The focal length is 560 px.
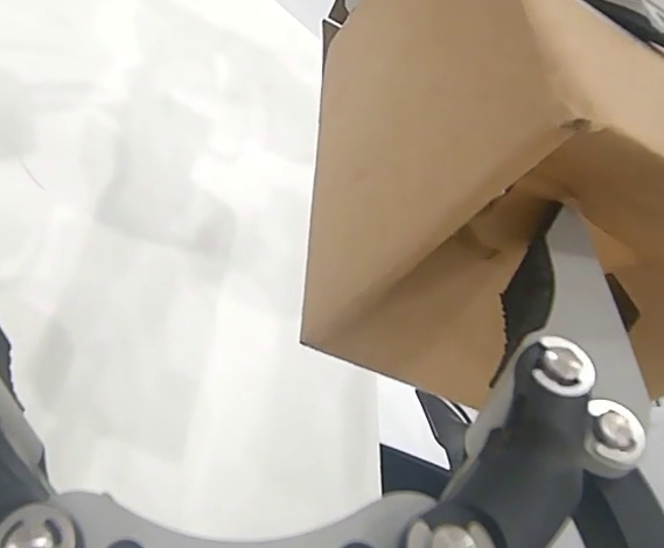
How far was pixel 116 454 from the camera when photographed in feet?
0.92

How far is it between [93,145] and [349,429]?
26.4 cm

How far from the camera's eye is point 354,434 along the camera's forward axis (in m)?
0.43

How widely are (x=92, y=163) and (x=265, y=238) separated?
14.4 centimetres

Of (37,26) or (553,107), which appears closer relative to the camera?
(553,107)

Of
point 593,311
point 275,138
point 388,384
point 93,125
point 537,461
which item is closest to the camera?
point 537,461

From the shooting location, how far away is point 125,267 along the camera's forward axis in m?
0.32

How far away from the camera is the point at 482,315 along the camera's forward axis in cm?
13.9

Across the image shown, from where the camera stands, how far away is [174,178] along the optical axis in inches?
14.42

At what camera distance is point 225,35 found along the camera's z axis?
1.515 feet

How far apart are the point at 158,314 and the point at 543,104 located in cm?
27.5

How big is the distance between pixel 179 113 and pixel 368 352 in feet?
1.02

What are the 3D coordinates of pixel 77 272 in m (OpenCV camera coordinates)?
(-0.138, 0.001, 0.292)

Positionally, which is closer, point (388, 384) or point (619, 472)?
point (619, 472)

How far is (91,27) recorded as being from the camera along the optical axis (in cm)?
34.8

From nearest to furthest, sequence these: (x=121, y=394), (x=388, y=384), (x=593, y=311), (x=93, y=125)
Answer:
1. (x=593, y=311)
2. (x=121, y=394)
3. (x=93, y=125)
4. (x=388, y=384)

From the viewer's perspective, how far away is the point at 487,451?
0.259ft

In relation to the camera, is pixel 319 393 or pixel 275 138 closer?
pixel 319 393

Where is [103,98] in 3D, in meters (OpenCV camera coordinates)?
(-0.149, -0.113, 0.339)

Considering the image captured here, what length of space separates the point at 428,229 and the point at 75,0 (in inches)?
14.04

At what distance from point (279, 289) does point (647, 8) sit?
32.5cm

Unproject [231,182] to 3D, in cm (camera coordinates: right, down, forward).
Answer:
(-7.4, -6.7, 40.9)

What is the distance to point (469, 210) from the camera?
0.10m
